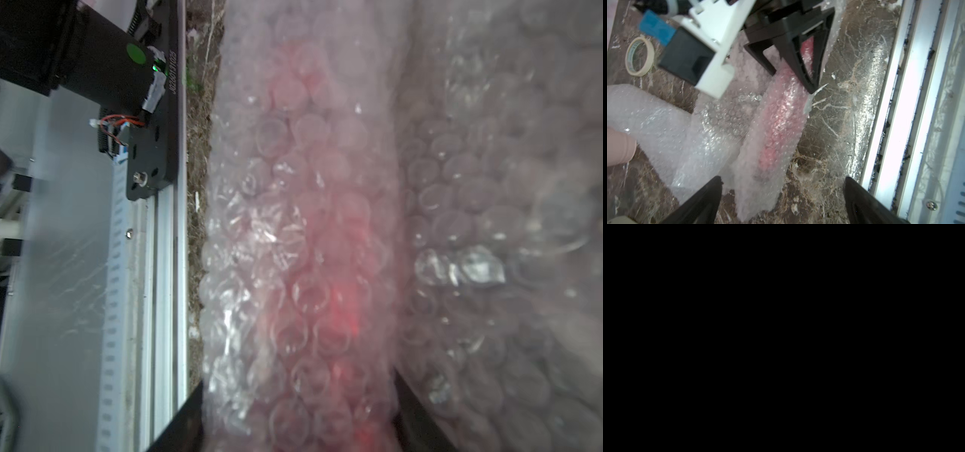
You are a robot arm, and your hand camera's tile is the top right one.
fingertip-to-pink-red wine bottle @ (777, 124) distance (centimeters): 6.5
